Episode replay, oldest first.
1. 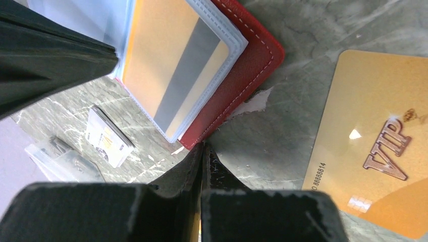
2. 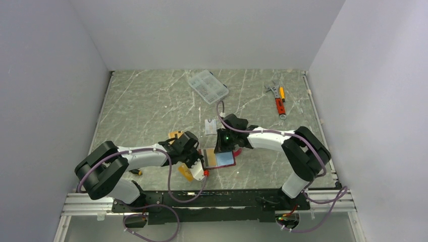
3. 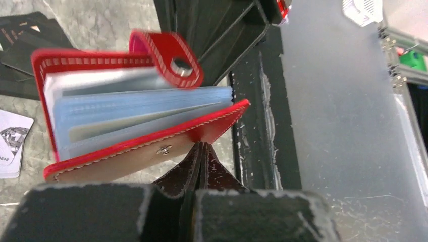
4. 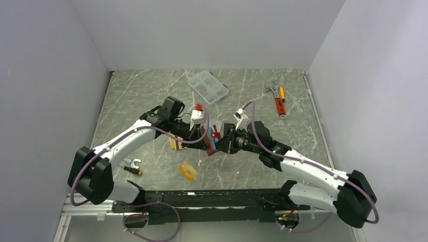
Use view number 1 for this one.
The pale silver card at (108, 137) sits 13.4 centimetres from the gripper's fingertips.
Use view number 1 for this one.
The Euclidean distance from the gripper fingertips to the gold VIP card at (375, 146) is 9.5 centimetres.
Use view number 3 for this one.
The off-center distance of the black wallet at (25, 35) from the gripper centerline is 22.7 centimetres left.
